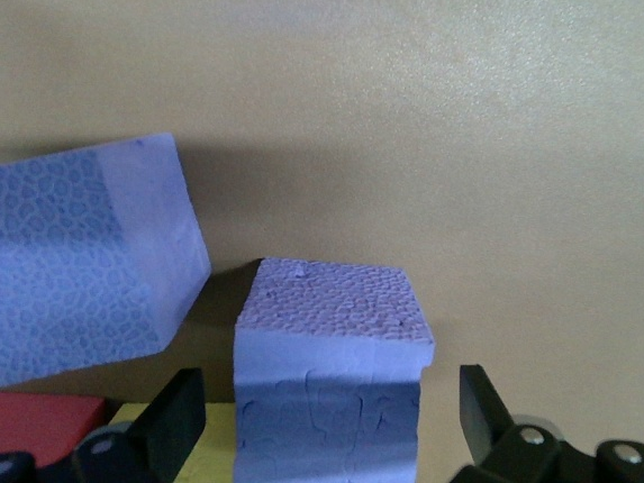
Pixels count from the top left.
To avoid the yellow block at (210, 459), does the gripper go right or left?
Right

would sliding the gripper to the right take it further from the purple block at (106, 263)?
Yes

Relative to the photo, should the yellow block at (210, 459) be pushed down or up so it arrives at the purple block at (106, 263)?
Up

